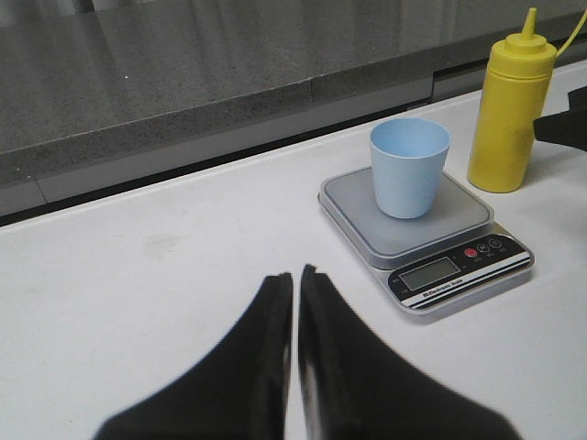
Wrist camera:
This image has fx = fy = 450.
What's the camera's distance to point <269, 62> in centimetres?
Answer: 67.2 cm
Find out if point <450, 151> is farther than 30 cm from the camera
True or false?
Answer: True
Along the optical axis, what's the offset from point <563, 230> to point <351, 72> in centimetres?
Answer: 15.5 cm
Which is closer: point <222, 145>, point <90, 405>?
Answer: Point <90, 405>
